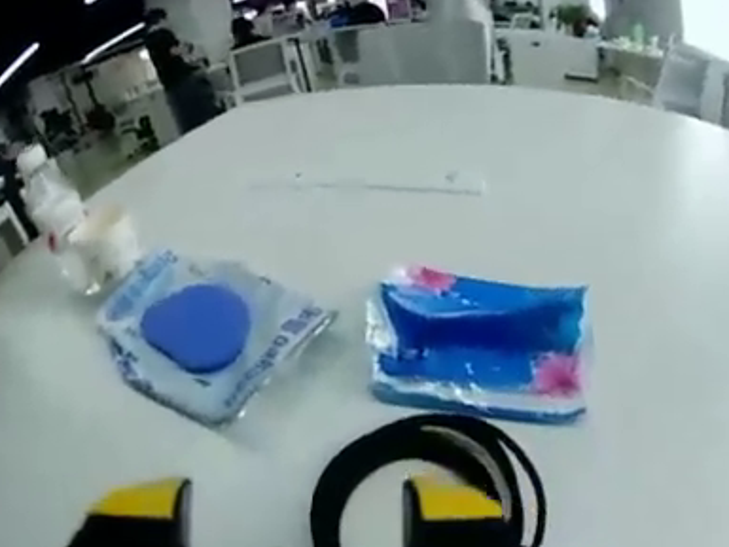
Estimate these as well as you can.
I wonder if the surface at (283, 16) is further away from the camera than the surface at (201, 14). (yes/no)
no
Which one is more in the foreground, the surface at (510, 105) or the surface at (618, 462)?
surface at (618, 462)
Report the depth value at the surface at (430, 231). Report lengths in centimetres. Digits only.
36.1
How far back from the lens is the surface at (529, 334), in centimetres? Digits only.
22.4
Estimate the distance from the camera to the surface at (222, 247). Report lengths in centimetres. Digits only.
39.7
Using depth, how far is the surface at (430, 231) from the surface at (283, 16), in centimetres? Digits only.
372.0
Not the pixel distance, the real one: how far is the surface at (529, 334) from the surface at (618, 462), in centimetres? Digits only.
9.5
